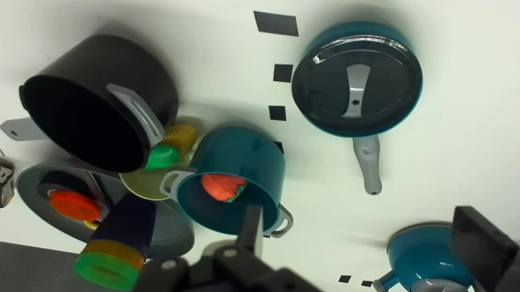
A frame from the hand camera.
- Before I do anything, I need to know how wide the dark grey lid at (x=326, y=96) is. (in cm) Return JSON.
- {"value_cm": 11.3}
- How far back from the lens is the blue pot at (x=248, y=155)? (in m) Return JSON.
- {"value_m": 0.366}
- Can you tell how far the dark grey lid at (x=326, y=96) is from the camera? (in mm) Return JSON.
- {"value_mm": 330}
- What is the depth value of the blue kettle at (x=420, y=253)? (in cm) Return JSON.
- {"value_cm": 46.8}
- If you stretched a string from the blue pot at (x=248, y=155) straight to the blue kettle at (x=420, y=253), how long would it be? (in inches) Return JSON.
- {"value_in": 10.7}
